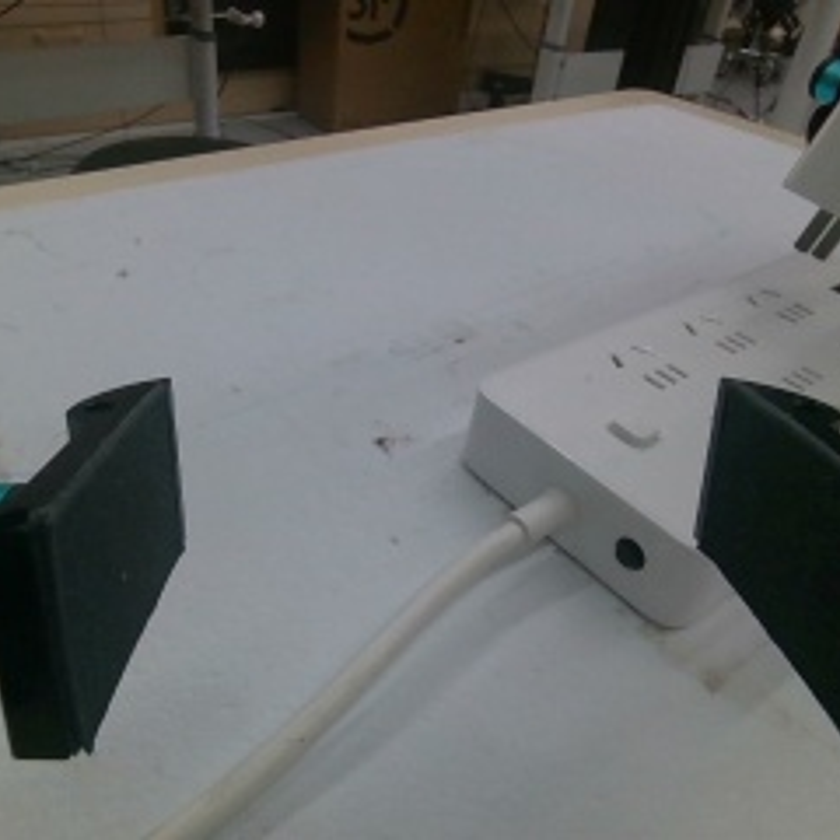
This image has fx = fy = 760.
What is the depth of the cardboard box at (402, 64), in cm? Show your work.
True size ≈ 57.6 cm
Opposite edges: (302, 64), (463, 64)
Size in pixels = 463 - 302 = 161 px
Depth = focal length × true size / size in pixels = 760 × 57.6 / 161 = 271.9 cm
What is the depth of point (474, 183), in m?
0.454
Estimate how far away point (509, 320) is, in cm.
32.6
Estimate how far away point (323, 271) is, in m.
0.348
